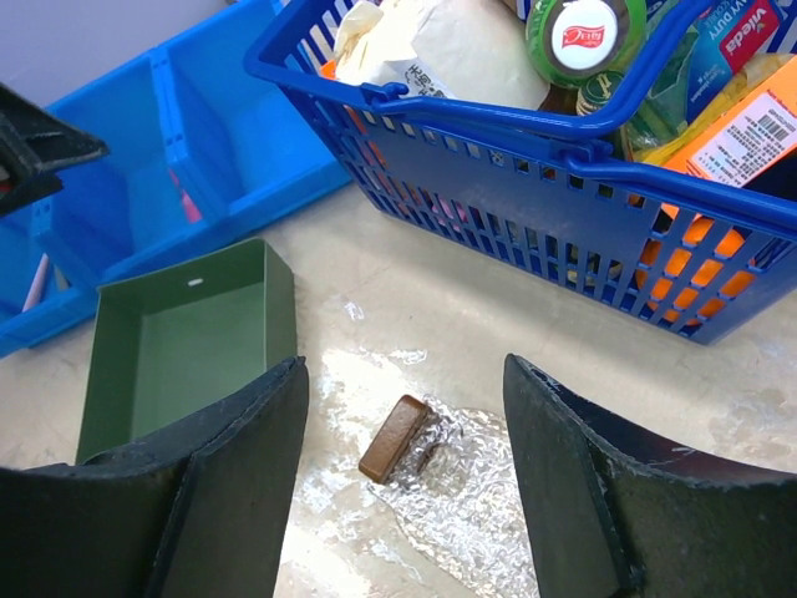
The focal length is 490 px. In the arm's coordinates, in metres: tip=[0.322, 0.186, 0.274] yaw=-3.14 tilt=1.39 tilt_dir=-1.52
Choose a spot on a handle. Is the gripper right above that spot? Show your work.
Handle: pixel (624, 105)
Going straight down, the gripper lands at: (498, 490)
Error right in the picture ≈ 0.090 m
Error up in the picture ≈ 0.121 m
Picture right, in the arm's axes = (cos(yaw), sin(yaw)) = (cos(-3.14), sin(-3.14)) = (-1.000, -0.002)
Picture up, in the arm's axes = (-sin(yaw), cos(yaw)) = (0.002, -1.000)
Move = error right * picture right + error up * picture up = 0.090 * (-1.000, -0.002) + 0.121 * (0.002, -1.000) = (-0.090, -0.121) m
Goal = tip + move = (0.322, 0.186) + (-0.090, -0.121) = (0.232, 0.065) m
Distance to move = sqrt((-0.090)^2 + (-0.121)^2) = 0.151 m
Lined up (within 0.02 m)? 0.151 >= 0.02, so no
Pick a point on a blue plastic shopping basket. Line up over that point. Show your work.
Blue plastic shopping basket: pixel (521, 186)
Going straight down, the gripper lands at: (498, 490)
Error right in the picture ≈ 0.044 m
Error up in the picture ≈ 0.153 m
Picture right, in the arm's axes = (cos(yaw), sin(yaw)) = (cos(-3.14), sin(-3.14)) = (-1.000, -0.002)
Picture up, in the arm's axes = (-sin(yaw), cos(yaw)) = (0.002, -1.000)
Move = error right * picture right + error up * picture up = 0.044 * (-1.000, -0.002) + 0.153 * (0.002, -1.000) = (-0.044, -0.153) m
Goal = tip + move = (0.322, 0.186) + (-0.044, -0.153) = (0.278, 0.033) m
Distance to move = sqrt((-0.044)^2 + (-0.153)^2) = 0.159 m
Already lined up (within 0.02 m)? 0.159 >= 0.02, so no
